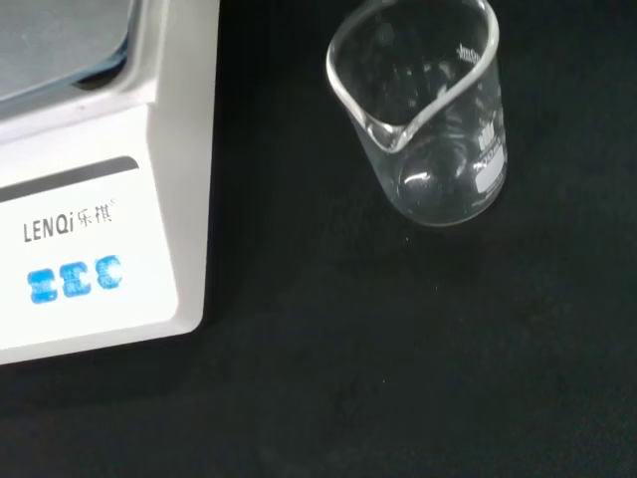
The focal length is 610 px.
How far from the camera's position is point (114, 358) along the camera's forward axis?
26.4 cm

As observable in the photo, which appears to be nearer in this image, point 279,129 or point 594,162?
point 594,162

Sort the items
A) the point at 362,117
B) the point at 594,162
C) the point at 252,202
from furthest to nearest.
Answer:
1. the point at 252,202
2. the point at 594,162
3. the point at 362,117

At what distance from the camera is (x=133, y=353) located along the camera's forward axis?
26.2cm

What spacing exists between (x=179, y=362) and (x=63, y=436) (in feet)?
0.190

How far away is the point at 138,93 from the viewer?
0.246 metres

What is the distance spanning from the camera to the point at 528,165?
0.240 metres

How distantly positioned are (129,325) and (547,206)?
6.49 inches

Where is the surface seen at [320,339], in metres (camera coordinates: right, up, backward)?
(0.000, -0.039, -0.237)

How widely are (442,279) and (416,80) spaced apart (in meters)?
0.075

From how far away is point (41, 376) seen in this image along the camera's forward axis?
272 mm

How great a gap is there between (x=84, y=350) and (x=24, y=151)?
85mm

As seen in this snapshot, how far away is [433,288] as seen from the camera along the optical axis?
0.231 m

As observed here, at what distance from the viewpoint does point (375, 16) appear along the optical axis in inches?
8.00

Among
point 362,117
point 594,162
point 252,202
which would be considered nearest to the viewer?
point 362,117

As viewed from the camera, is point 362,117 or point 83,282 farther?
point 83,282

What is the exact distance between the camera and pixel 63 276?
242 millimetres

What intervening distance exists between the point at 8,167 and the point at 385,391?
6.96 inches

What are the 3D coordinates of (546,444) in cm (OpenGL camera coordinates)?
(7.2, -6.5, -19.6)

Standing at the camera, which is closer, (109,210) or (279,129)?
(109,210)

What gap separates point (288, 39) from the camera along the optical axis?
1.032 ft

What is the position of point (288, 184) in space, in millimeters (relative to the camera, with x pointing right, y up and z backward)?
(-15, 25, -274)

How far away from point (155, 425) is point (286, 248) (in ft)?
0.290
